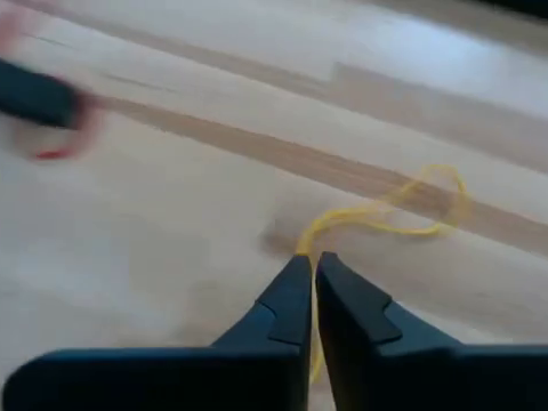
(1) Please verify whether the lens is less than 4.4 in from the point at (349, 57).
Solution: Nope.
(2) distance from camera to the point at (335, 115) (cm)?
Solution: 19 cm.
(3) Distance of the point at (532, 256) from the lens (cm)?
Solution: 17 cm.
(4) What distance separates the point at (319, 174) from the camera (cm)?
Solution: 18 cm.
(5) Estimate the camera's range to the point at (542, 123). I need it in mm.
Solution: 194 mm.
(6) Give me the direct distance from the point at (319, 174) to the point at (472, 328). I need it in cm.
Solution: 10 cm.
